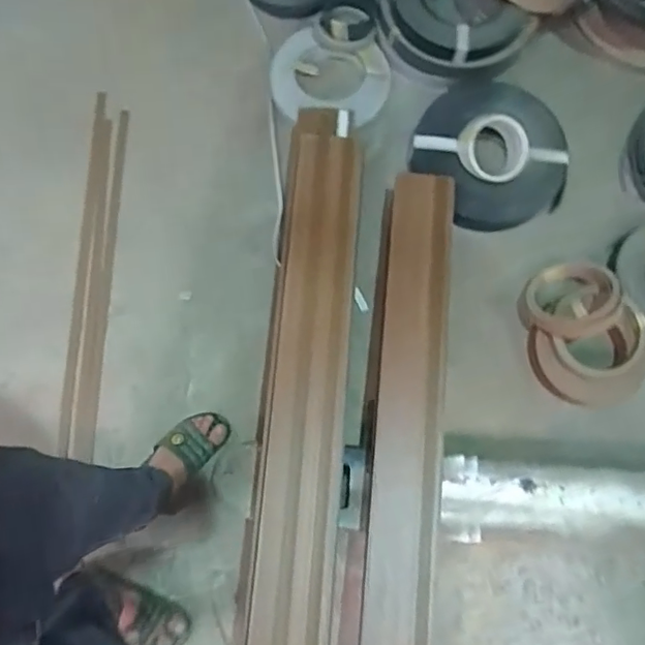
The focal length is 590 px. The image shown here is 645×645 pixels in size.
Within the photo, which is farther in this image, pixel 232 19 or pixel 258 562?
pixel 232 19

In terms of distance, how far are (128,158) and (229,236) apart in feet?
1.10

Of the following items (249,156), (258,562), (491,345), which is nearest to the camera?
(258,562)

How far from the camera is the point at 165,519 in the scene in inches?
48.38

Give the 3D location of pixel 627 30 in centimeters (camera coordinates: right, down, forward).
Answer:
(72.9, -69.7, 141.8)

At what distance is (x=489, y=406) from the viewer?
1292mm

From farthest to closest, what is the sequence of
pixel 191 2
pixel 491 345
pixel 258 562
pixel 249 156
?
pixel 191 2 → pixel 249 156 → pixel 491 345 → pixel 258 562

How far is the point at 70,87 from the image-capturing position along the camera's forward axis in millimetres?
1628

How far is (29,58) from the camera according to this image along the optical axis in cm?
162.2

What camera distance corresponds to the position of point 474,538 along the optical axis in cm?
114.5

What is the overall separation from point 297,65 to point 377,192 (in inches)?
14.49

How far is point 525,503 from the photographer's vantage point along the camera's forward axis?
1.14 m

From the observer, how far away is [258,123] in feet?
4.73

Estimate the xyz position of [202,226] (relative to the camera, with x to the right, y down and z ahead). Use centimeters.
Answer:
(-29.4, -23.3, 144.9)

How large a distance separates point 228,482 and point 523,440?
2.015 ft

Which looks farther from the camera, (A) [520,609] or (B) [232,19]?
(B) [232,19]

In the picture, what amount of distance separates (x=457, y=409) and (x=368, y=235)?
43.8cm

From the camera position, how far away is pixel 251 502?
3.900ft

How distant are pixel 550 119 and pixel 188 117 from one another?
0.87 meters

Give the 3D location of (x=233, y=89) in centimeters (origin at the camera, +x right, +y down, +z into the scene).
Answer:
(-22.1, -57.6, 146.8)

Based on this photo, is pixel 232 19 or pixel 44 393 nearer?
pixel 44 393

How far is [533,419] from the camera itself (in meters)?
1.28

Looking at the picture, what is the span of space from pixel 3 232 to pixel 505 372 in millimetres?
1247
